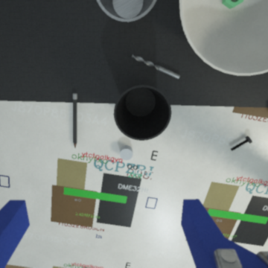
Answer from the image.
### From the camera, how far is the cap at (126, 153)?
~40.3 centimeters.

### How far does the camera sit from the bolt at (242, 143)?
~40.6 centimeters.

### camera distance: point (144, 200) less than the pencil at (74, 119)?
No.

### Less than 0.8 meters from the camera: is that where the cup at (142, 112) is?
Yes.

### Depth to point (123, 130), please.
~32.1 centimeters.

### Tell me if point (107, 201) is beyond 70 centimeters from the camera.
No.

